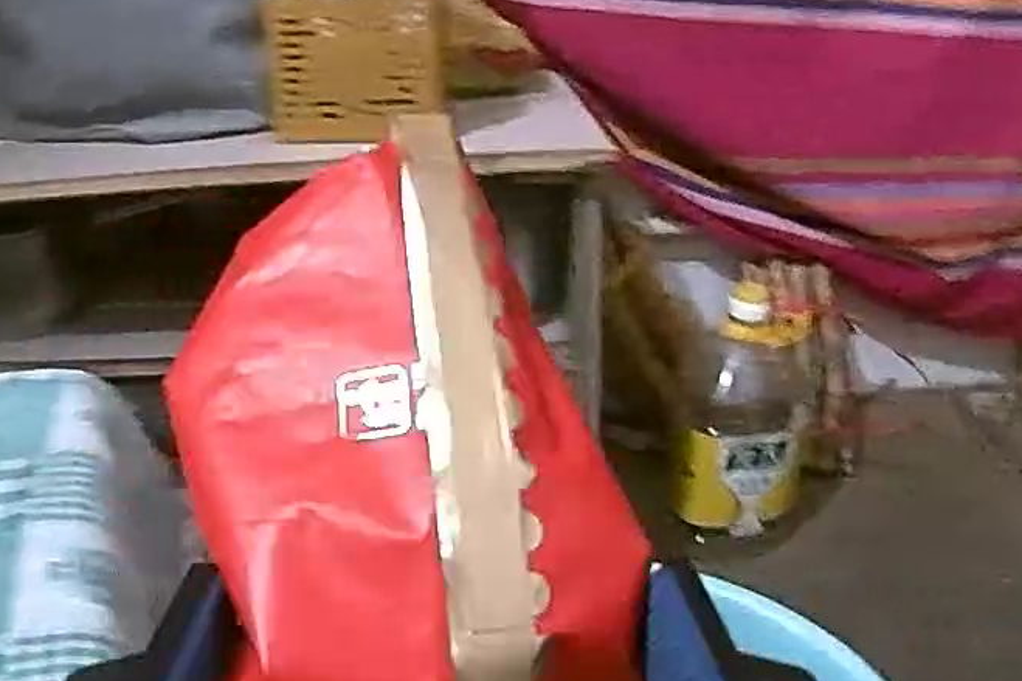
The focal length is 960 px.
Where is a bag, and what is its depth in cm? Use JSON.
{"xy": [427, 545], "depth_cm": 10.8}
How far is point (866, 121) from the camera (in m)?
1.130
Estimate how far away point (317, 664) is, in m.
0.104
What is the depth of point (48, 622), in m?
0.360
